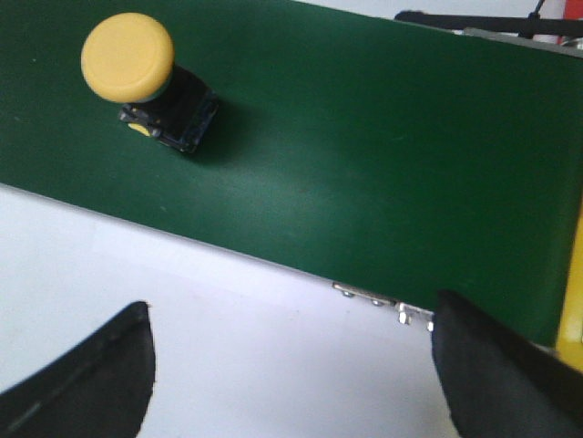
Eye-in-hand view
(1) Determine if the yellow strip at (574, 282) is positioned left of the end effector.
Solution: no
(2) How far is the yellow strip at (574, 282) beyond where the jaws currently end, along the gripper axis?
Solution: ~105mm
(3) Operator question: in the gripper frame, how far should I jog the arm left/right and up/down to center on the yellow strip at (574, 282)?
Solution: right 141mm / down 45mm
